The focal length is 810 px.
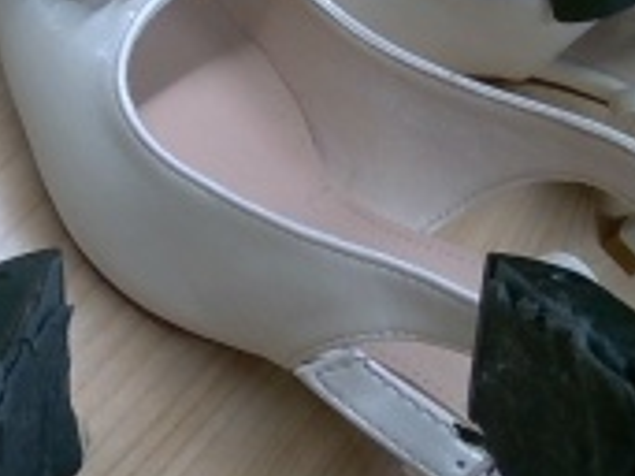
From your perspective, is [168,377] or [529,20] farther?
[529,20]

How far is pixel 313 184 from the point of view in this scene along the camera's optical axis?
20.8 cm

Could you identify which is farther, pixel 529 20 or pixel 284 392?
pixel 529 20

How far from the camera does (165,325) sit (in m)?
0.183

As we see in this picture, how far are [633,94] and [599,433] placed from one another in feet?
0.548

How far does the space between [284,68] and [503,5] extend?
0.055 m

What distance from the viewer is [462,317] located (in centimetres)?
11.7

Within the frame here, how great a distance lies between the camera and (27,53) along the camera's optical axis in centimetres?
16.7

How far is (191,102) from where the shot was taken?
0.205 meters

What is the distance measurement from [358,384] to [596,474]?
46 mm

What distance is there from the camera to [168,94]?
0.201m

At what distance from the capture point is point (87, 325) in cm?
17.3

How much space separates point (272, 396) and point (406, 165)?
0.203ft

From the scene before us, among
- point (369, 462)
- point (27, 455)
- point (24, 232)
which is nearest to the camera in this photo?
point (27, 455)

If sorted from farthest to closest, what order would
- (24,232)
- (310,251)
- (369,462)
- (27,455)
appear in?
(369,462) > (24,232) > (310,251) > (27,455)

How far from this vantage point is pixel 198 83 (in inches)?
8.16

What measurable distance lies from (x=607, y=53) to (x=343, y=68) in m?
0.091

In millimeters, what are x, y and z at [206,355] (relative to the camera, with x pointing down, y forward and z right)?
(27, 186, -26)

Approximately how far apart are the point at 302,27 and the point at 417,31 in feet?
0.108

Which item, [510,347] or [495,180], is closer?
[510,347]

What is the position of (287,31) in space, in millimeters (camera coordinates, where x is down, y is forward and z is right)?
(-50, 203, -8)

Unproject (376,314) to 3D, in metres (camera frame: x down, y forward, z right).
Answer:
(0.013, 0.138, 0.009)

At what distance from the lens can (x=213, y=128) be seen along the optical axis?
0.675 feet
